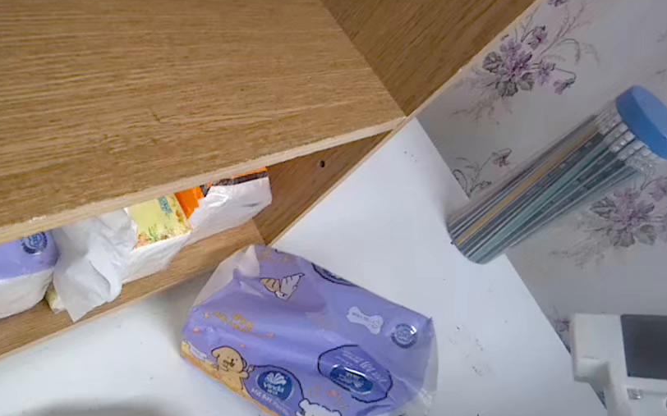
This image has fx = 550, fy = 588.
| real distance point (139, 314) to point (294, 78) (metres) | 0.19 |
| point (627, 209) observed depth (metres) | 0.76 |
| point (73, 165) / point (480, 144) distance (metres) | 0.72 |
